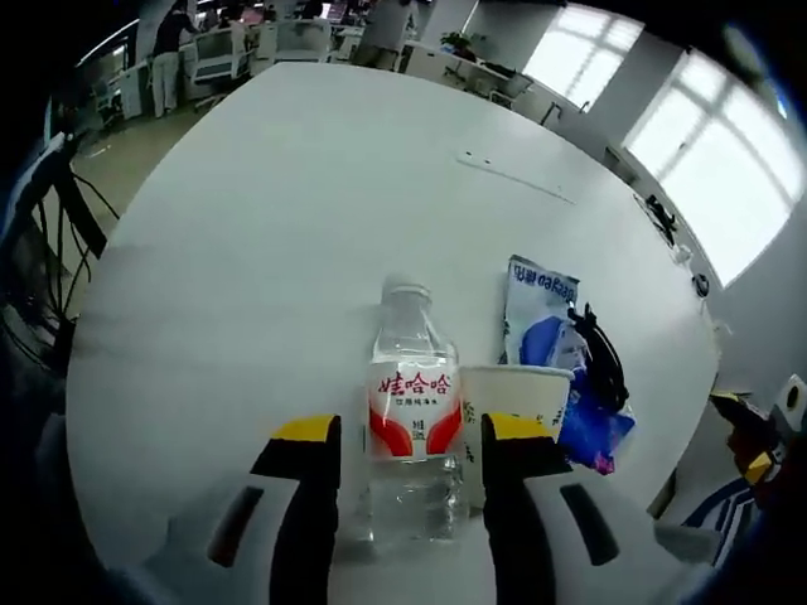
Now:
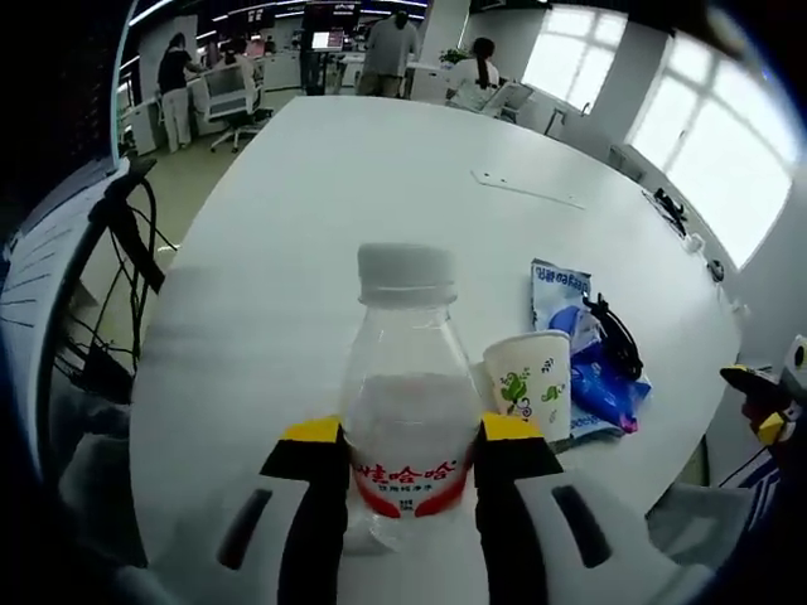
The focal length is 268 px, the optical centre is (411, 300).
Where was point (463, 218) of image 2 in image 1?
[434, 200]
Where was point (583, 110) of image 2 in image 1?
[581, 107]
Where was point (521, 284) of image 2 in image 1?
[495, 283]
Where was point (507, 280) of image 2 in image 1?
[478, 279]
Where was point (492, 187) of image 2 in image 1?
[475, 168]
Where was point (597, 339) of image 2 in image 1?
[581, 365]
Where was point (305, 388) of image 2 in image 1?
[222, 400]
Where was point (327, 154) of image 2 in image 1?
[293, 121]
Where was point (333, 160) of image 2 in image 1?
[297, 127]
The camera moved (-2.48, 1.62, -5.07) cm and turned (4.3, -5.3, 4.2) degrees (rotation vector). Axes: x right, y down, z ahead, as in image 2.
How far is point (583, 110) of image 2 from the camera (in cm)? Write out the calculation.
Match in image 1: (581, 107)
Lens distortion: too large to triangulate
Depth ≈ 217.0 cm
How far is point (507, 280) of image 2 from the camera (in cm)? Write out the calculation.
Match in image 1: (478, 279)
Lens distortion: small
With the camera's turn undone = (478, 279) rotated by (-4.3, 5.3, -4.2) degrees = (504, 293)
Parallax in y = 293 - 280 = 13 px
Pixels from centre = 293 - 300 = -7 px
Depth = (focal length · move down - pixels from centre · move ahead) / parallax = (268 · 1.62 - (-7) · (-5.07)) / 13 = (434.16 - 35.49) / 13 = 398.67 / 13 = 30.7 cm
